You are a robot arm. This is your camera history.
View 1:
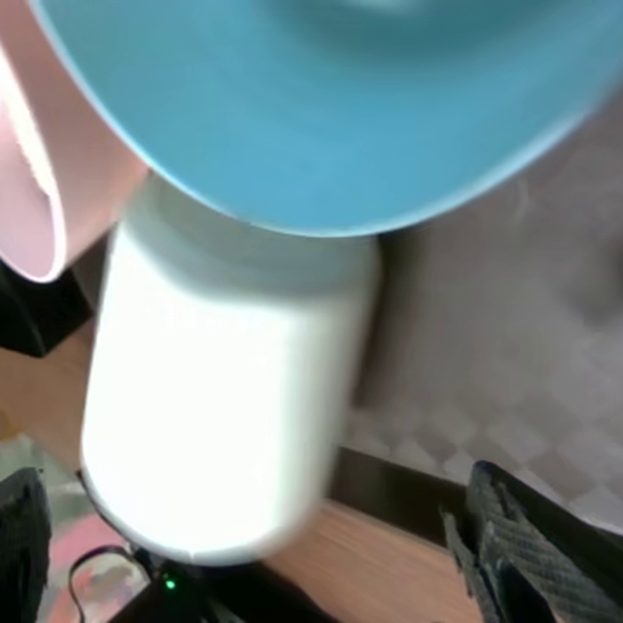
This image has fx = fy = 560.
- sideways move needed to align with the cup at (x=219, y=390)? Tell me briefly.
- Around 6mm left.
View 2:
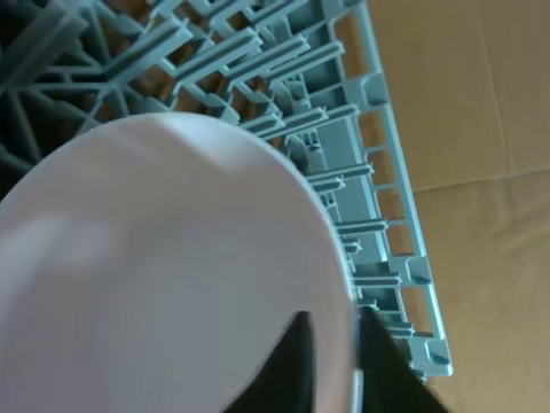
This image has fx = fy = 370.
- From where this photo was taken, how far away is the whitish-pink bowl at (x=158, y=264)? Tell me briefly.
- The camera is 133mm from the whitish-pink bowl at (x=158, y=264).
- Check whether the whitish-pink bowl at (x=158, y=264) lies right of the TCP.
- no
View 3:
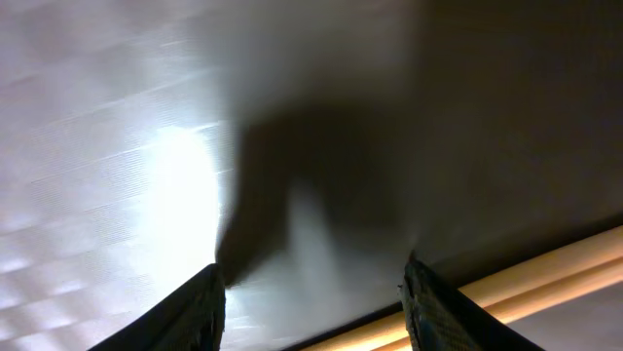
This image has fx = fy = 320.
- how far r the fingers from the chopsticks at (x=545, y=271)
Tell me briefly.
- approx 71mm
